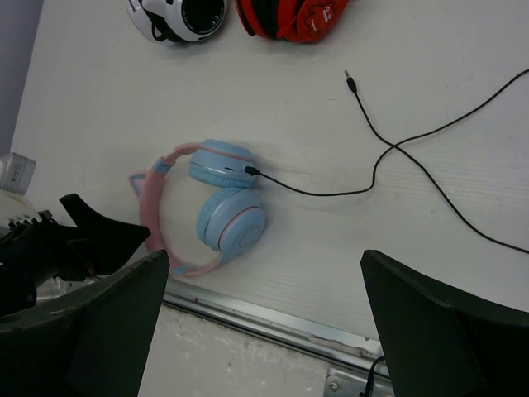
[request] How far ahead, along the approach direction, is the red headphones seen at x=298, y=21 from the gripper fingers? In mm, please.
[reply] 314 millimeters
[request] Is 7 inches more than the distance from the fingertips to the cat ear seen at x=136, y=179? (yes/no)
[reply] No
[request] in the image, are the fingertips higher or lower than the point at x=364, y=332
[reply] Higher
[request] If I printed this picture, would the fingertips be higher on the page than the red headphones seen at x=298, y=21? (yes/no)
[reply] No
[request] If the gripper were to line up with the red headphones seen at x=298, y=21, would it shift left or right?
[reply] Right
